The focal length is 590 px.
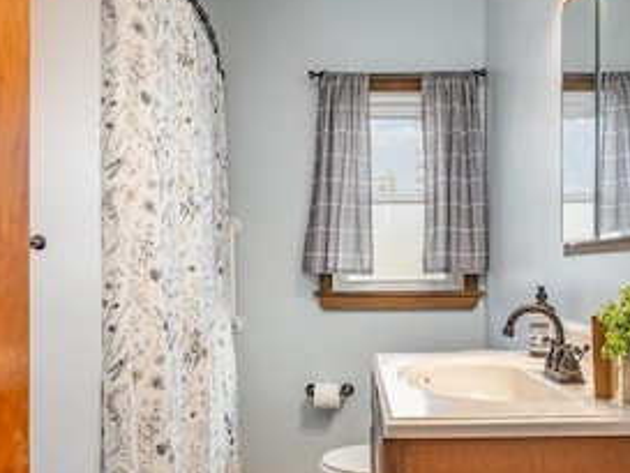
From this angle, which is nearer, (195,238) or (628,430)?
(628,430)

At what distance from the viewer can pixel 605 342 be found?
3.49ft

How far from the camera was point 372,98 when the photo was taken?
9.17 ft

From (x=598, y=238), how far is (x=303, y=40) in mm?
1811

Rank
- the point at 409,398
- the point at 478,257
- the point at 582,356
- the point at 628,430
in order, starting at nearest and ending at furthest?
1. the point at 628,430
2. the point at 409,398
3. the point at 582,356
4. the point at 478,257

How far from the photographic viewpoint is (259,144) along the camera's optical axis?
2.83 metres

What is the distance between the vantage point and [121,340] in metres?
1.44

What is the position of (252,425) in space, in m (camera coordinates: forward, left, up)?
(2.72, 0.28, -0.89)

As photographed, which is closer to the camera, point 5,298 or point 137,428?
point 5,298

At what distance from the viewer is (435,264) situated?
2653 millimetres

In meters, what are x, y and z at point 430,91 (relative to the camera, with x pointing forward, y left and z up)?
(2.72, -0.55, 0.66)

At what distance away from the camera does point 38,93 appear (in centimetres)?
106

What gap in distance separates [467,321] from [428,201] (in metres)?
0.59

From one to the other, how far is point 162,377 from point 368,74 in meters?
1.76

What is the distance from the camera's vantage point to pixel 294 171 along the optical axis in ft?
9.21

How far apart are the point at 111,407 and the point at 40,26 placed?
830mm

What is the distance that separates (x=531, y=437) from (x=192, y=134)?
5.03 feet

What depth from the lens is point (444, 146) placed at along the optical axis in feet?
8.80

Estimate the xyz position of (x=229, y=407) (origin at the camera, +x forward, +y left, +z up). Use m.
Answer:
(2.50, 0.35, -0.74)

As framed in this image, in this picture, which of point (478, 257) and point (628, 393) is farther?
point (478, 257)

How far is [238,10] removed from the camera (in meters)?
2.84

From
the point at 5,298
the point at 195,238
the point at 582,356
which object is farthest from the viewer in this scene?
the point at 195,238

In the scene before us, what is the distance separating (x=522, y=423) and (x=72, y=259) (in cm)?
89
